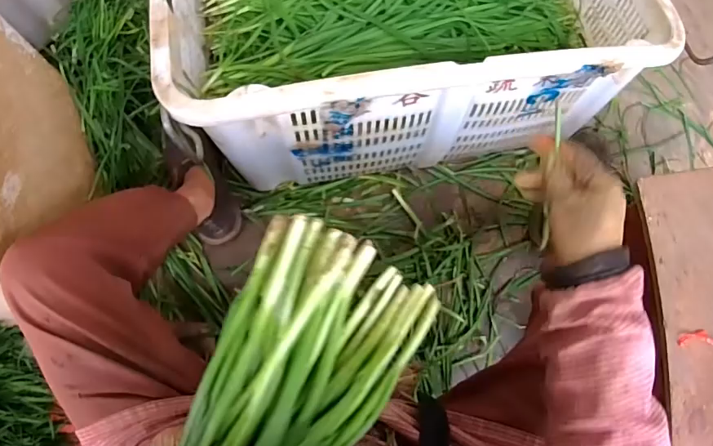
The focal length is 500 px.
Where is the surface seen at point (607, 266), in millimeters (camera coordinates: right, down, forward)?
(174, 28, 313)

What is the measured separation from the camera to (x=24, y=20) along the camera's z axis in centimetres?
74.0

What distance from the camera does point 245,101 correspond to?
487mm

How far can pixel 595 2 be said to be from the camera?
70.5 centimetres

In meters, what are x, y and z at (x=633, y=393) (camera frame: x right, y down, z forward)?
(0.199, 0.116, 0.299)

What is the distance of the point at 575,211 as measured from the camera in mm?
338

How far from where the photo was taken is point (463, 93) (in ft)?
1.884

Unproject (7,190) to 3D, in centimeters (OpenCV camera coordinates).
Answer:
(-40.6, -4.1, 48.2)

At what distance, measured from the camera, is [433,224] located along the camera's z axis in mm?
848

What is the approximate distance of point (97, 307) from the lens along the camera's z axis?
41.9 centimetres

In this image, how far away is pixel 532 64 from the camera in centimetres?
53.0

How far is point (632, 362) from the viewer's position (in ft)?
0.996
